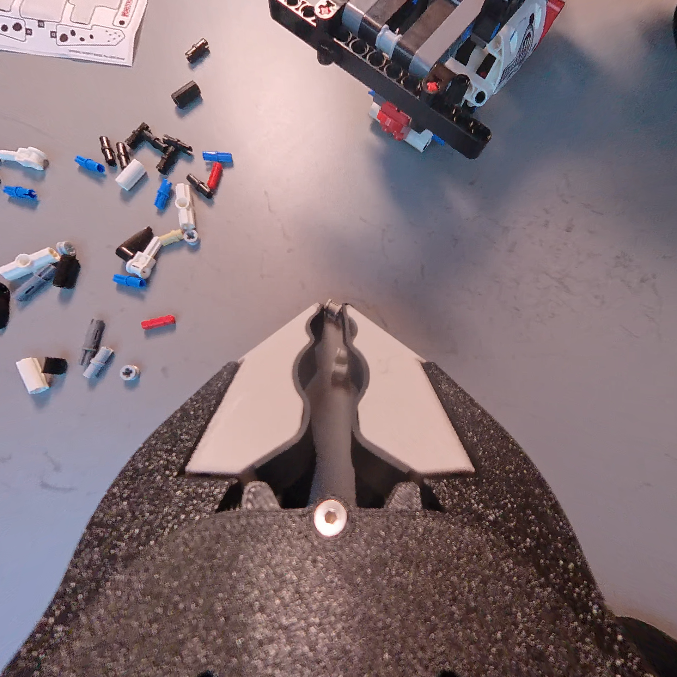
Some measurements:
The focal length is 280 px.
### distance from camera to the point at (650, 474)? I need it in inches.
It's about 5.9 inches away.

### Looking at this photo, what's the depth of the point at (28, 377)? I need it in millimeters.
The point at (28, 377) sits about 134 millimeters away.

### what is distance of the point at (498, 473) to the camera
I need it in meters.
The point at (498, 473) sits about 0.064 meters away.

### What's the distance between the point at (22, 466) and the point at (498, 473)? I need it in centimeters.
About 19.9 centimeters, straight-line.

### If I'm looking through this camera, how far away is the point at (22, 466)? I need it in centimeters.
I'd say 13.3 centimeters.

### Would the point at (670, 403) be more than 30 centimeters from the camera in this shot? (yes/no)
no

